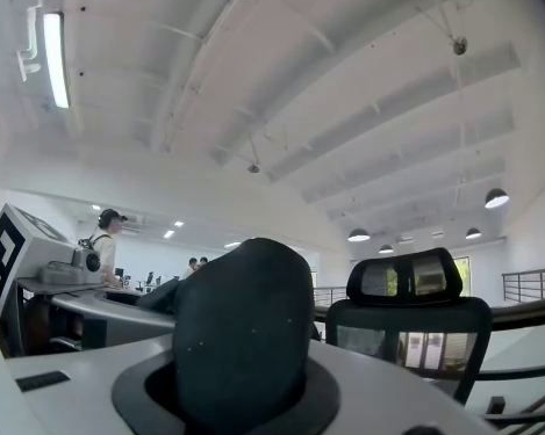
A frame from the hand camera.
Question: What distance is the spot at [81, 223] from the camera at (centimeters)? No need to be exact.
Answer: Roughly 379 cm

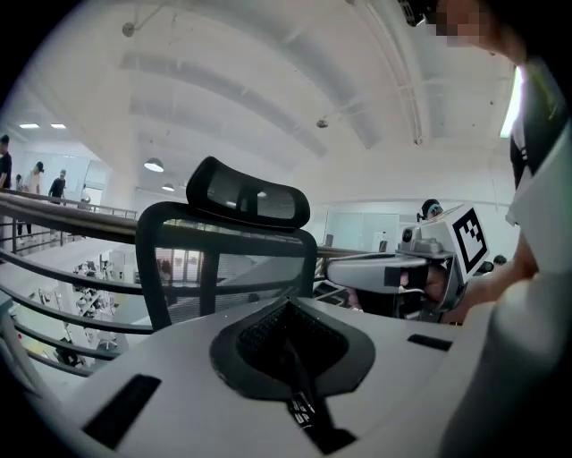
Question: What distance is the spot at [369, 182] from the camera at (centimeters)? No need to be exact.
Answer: Roughly 288 cm

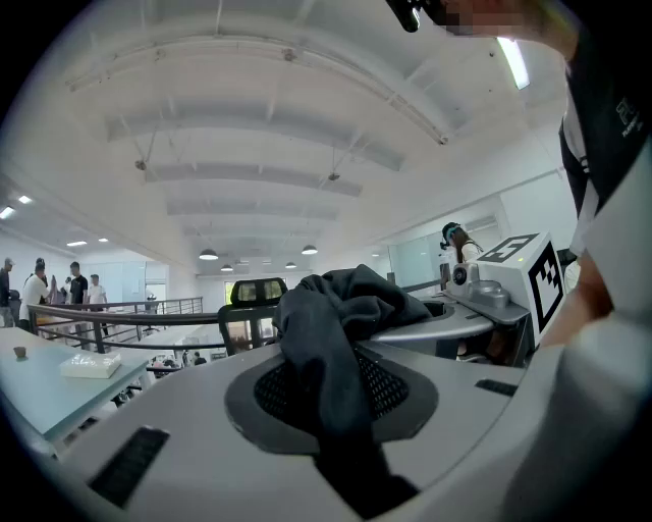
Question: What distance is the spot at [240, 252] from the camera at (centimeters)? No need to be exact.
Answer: Roughly 585 cm

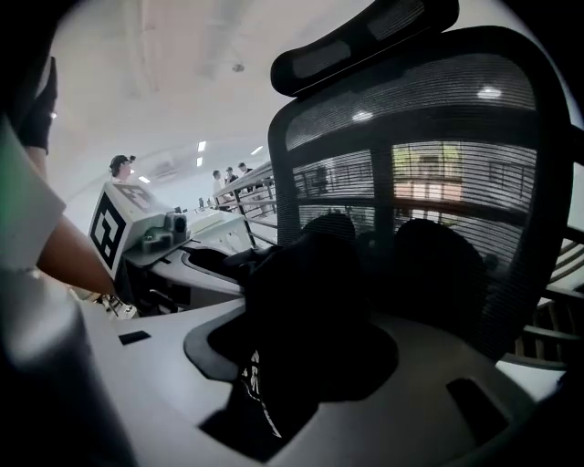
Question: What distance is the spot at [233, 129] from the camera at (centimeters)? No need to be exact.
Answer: Roughly 261 cm

